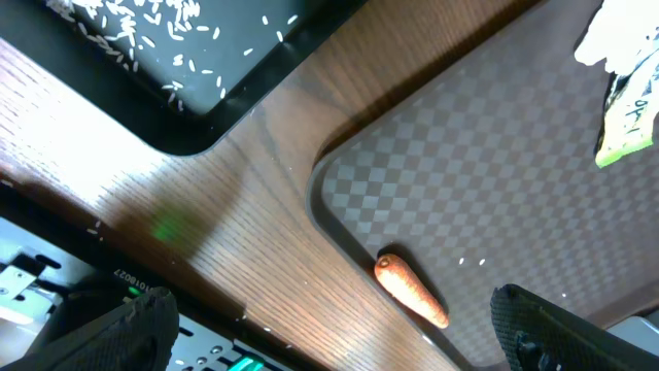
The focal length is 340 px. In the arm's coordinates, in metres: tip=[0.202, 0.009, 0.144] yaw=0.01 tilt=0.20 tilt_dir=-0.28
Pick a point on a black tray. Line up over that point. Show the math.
Black tray: pixel (181, 133)
Where the gripper would land: (287, 126)
Gap right in the picture: about -0.064 m
Gap up in the picture: about 0.007 m, after correcting for the viewing angle (in raw pixels, the point is below the landing spot)
Picture right, in the arm's axes = (cos(yaw), sin(yaw)) = (cos(0.01), sin(0.01)) = (1.000, 0.010)
Picture up, in the arm's axes = (-sin(yaw), cos(yaw)) = (-0.010, 1.000)
Move = gap right * picture right + gap up * picture up = -0.064 * (1.000, 0.010) + 0.007 * (-0.010, 1.000) = (-0.064, 0.006) m
Target = tip + move = (0.202, 0.009) + (-0.064, 0.006) = (0.138, 0.015) m
Distance to move = sqrt((-0.064)^2 + 0.006^2) = 0.064 m
Lined up to begin with (within 0.02 m)? 0.064 >= 0.02, so no
